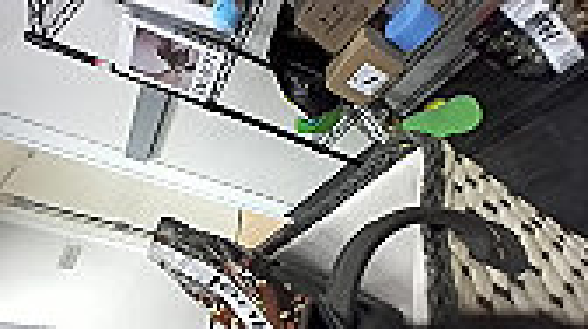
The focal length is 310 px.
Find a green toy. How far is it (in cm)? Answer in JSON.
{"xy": [449, 117], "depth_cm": 96.6}
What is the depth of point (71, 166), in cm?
248.1
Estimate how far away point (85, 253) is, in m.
2.62
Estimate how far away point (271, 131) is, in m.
1.02
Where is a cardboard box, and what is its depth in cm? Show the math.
Position in the image: (365, 68)
Edges: (339, 92), (386, 45)
Apparent span = √((386 − 339)² + (92 − 45)²) = 66 px
True span ≈ 16.8 cm
Distance = focal length × true span ÷ apparent span = 310 × 16.8 ÷ 66 = 78.9 cm
